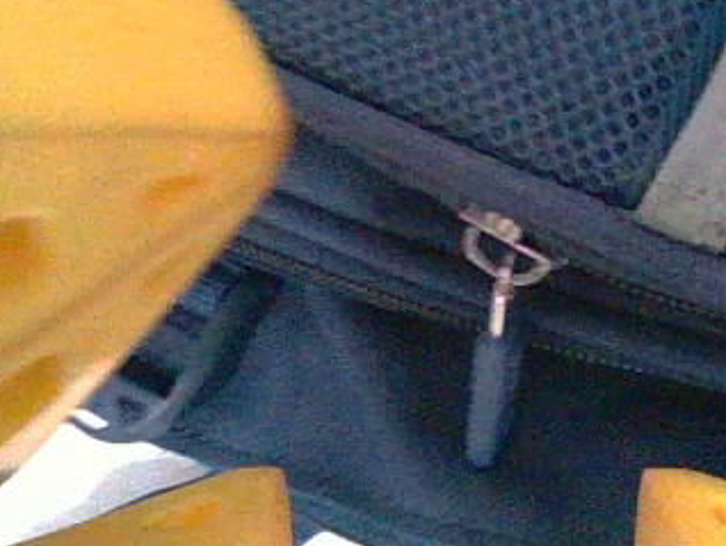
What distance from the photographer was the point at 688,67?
0.297 ft

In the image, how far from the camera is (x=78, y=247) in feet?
0.166

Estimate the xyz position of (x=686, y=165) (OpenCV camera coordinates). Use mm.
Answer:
(34, -11, 92)

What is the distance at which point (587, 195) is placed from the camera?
97 mm

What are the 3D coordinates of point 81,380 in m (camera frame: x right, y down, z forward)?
(-0.020, 0.008, 0.069)

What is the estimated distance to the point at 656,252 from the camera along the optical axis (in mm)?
95

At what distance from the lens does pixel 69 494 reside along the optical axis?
0.220 meters

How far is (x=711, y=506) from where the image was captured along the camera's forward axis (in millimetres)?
80

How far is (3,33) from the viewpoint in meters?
0.040

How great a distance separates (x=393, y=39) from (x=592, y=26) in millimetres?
24

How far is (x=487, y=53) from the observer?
0.329ft

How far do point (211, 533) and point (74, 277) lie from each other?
0.035 meters

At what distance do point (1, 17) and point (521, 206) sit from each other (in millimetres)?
68

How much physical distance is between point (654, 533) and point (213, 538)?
0.137ft

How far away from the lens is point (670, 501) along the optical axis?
8.2cm

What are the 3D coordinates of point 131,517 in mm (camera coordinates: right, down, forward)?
(-20, 21, 83)
